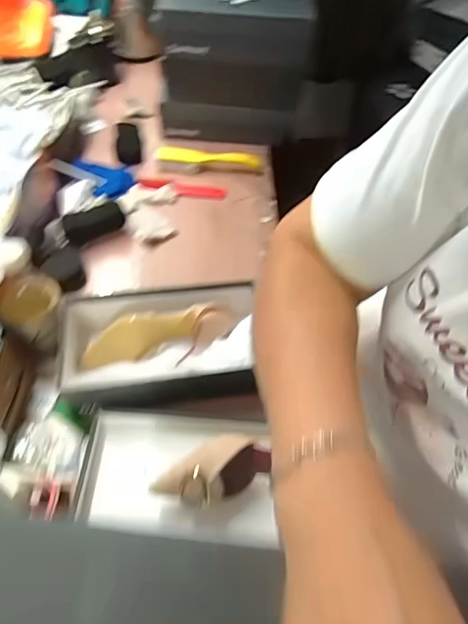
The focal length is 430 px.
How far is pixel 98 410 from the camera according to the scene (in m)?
0.618

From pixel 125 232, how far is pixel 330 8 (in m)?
1.032

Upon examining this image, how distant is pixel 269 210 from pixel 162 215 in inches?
8.74

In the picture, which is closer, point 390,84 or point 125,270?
point 125,270

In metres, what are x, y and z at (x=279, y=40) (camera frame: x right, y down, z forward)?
(0.090, -0.536, 0.852)

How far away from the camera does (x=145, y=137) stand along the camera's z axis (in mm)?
1030

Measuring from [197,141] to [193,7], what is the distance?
28.1 cm

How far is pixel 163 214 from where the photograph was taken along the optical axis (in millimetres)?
879

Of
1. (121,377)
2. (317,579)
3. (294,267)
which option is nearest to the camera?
(317,579)

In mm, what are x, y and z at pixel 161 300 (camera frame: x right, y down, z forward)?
(-115, -18, 684)

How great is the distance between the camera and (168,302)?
68.6cm

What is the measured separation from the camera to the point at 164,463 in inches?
23.46

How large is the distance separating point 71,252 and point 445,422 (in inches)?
26.91

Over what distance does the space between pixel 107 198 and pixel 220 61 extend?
35.7 centimetres

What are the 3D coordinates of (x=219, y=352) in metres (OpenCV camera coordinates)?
(-0.021, 0.057, 0.618)

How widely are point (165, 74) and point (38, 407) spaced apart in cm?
70.1

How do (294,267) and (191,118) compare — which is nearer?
(294,267)

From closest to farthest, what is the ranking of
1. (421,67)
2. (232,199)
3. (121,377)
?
(121,377) → (232,199) → (421,67)

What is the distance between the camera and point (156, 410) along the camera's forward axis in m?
0.621

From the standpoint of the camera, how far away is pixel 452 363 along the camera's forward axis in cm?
25.1

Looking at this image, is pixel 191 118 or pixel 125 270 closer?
pixel 125 270

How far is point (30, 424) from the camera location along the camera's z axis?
622 mm

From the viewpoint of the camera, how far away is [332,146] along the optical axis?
1.455 m
